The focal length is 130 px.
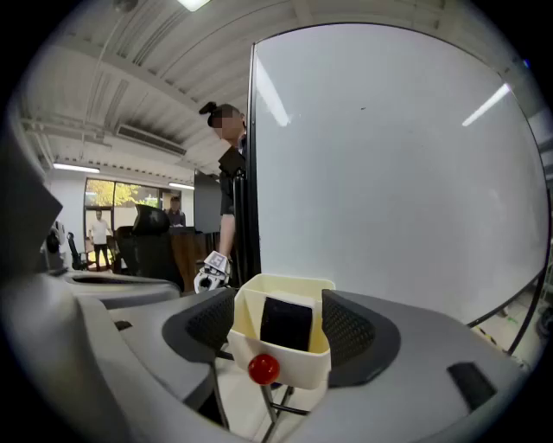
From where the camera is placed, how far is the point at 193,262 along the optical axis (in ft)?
4.073

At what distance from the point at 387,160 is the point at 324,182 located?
100 mm

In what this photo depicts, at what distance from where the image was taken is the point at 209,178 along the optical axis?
131.8cm

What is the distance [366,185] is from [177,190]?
4.239 metres

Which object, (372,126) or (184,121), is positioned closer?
(372,126)

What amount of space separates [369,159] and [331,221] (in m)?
0.105

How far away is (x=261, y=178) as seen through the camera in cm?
20.8

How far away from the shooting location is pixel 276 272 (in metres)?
0.198

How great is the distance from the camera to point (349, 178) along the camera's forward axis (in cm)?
16.4

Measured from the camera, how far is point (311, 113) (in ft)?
0.593

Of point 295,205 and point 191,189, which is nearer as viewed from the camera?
point 295,205

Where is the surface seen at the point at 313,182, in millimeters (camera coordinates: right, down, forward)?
(51, -56, 181)

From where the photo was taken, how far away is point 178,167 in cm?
245.3

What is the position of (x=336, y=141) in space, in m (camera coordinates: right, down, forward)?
(0.088, -0.119, 0.168)

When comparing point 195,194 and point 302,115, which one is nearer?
point 302,115

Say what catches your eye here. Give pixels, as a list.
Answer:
- black eraser [286,322]
- cream whiteboard box [302,364]

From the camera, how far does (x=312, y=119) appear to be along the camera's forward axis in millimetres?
181

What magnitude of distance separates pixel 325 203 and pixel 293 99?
208mm
